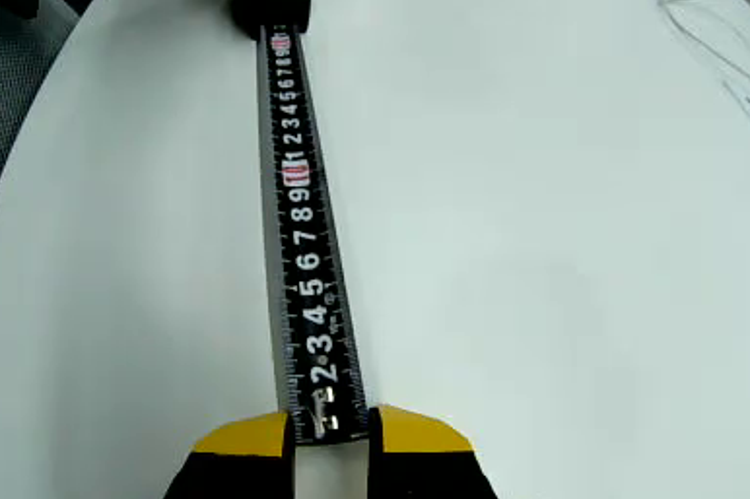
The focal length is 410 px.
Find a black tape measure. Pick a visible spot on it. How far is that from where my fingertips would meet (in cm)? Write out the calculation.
Where the fingertips would meet: at (346, 395), depth ≈ 12.5 cm
Black tape measure: at (325, 402), depth ≈ 11.6 cm
Ahead = object depth - fingertip depth = 11.6 - 12.5 = -0.9 cm
Right of the fingertips ≈ -0.7 cm
Down from the fingertips ≈ -0.2 cm
Straight-line distance = sqrt(ahead^2 + right^2 + down^2) = sqrt((-0.9)^2 + (-0.7)^2 + (-0.2)^2) = 1.2 cm
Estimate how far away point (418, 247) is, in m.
0.15
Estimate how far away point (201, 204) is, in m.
0.16
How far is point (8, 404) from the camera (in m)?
0.12
